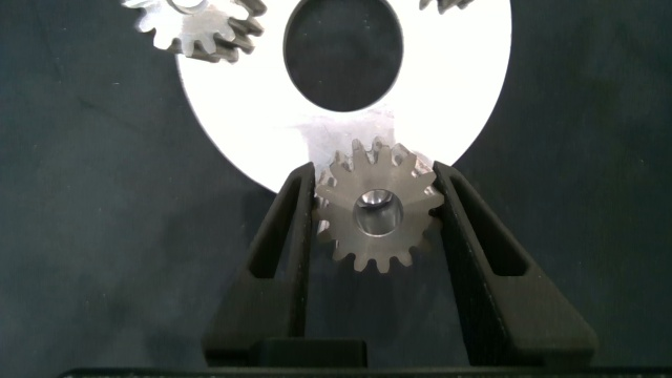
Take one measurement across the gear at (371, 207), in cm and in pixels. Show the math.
Real span ≈ 3.8 cm
Opposite edges: (348, 253), (403, 147)
Span in pixels = sqrt((403 - 348)^2 + (253 - 147)^2) = 119 px
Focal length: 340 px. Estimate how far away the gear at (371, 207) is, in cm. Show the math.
Distance = focal length * real span / span in pixels = 340 * 3.8 / 119 = 10.9 cm
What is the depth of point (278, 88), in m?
0.14
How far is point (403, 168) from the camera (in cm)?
10.0
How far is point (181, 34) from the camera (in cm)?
11.1
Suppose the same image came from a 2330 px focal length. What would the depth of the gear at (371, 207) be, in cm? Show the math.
Distance = focal length * real span / span in pixels = 2330 * 3.8 / 119 = 74.4 cm
